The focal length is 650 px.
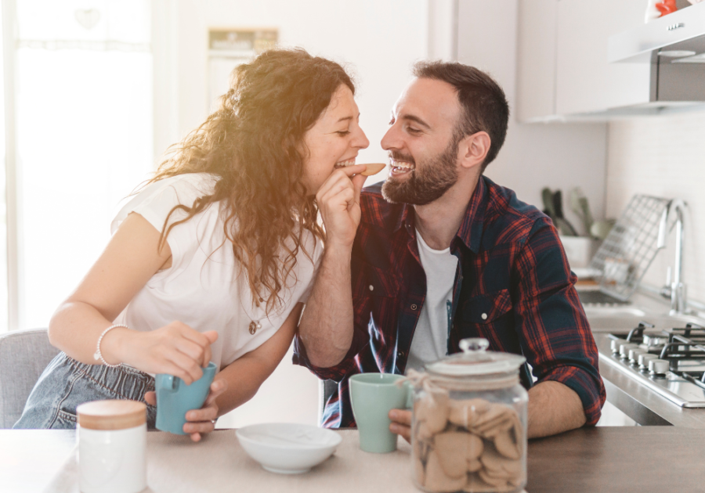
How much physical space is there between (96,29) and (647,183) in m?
2.52

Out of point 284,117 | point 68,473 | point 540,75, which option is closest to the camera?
point 68,473

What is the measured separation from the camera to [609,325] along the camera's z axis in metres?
2.19

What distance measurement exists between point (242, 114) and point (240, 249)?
0.94 feet

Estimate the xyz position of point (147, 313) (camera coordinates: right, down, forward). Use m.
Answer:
(-0.40, 0.13, 1.27)

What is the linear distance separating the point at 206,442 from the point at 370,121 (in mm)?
2138

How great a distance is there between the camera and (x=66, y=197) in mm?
3076

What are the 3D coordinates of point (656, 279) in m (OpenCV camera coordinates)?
(1.21, 0.13, 2.60)

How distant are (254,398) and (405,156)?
5.28ft

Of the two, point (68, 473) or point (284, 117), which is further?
point (284, 117)

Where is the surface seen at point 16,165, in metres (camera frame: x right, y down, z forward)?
(-1.57, -0.38, 3.06)

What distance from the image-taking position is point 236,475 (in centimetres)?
84

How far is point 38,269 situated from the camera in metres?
3.08

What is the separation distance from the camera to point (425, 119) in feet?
5.53

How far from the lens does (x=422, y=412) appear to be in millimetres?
773

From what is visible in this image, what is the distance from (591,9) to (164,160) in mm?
1636

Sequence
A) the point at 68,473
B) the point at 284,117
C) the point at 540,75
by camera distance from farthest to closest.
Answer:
the point at 540,75 > the point at 284,117 > the point at 68,473

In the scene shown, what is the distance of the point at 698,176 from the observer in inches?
90.3

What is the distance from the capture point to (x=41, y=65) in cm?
301

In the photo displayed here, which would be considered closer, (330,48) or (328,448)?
(328,448)

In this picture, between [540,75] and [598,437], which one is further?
[540,75]

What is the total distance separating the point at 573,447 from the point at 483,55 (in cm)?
224

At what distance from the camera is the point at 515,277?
146cm
